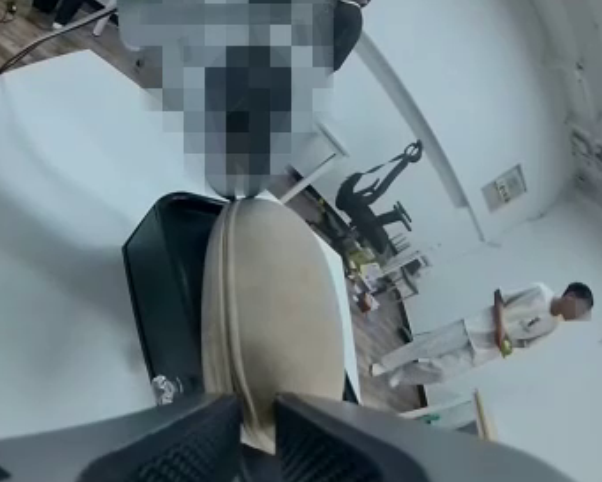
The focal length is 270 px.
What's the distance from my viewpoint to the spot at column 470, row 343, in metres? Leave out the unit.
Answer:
1.831
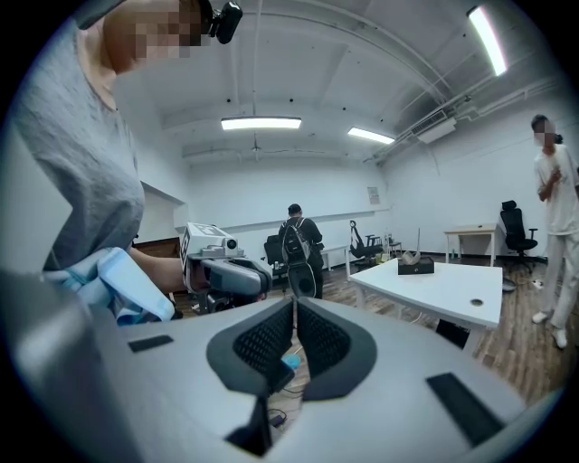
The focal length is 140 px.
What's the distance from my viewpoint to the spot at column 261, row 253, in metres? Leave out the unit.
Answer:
3.160
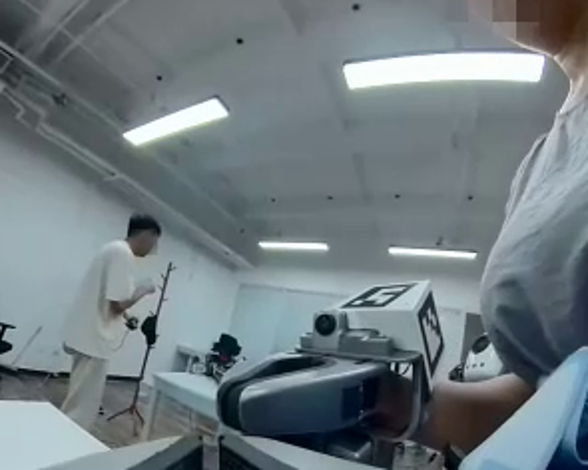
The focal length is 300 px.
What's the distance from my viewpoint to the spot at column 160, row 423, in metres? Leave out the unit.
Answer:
2.597
